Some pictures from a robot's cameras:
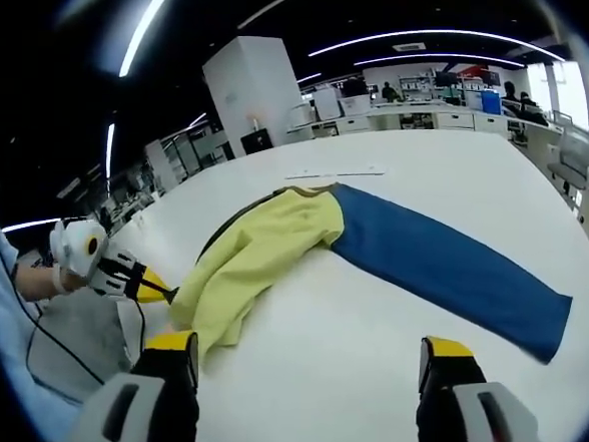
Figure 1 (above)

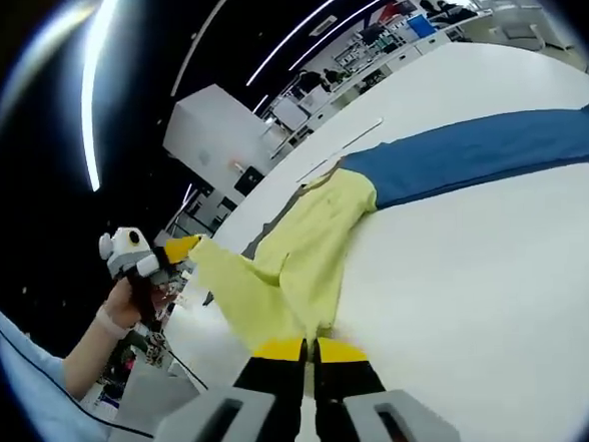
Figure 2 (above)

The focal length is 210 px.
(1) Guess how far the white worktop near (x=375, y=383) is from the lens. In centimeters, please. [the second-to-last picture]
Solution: 11.4cm.
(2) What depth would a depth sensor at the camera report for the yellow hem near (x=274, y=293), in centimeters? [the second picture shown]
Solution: 22.5cm.
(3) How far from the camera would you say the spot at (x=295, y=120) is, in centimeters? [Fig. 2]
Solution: 231.2cm.
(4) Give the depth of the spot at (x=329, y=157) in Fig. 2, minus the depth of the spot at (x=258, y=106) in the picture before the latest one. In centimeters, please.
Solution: -203.0cm.
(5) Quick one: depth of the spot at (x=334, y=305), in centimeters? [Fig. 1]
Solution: 19.5cm.
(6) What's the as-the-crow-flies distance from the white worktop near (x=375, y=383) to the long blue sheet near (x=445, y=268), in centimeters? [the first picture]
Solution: 13.8cm.
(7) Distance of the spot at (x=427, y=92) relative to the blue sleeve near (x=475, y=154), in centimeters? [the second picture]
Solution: 28.1cm.
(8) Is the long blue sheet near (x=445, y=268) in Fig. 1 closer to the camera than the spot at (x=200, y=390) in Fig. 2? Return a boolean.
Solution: True
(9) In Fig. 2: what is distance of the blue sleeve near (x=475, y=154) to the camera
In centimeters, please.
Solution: 13.9cm.
